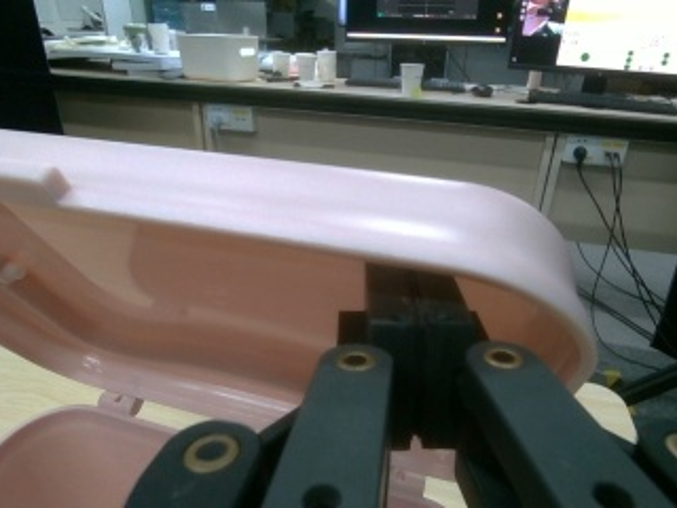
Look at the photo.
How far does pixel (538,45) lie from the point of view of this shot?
1.473 m.
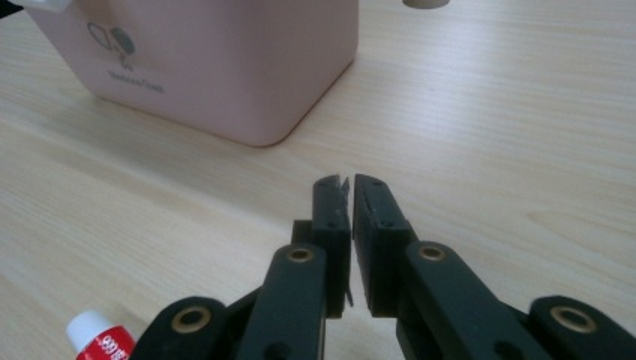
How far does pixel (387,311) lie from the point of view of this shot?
0.078 m.
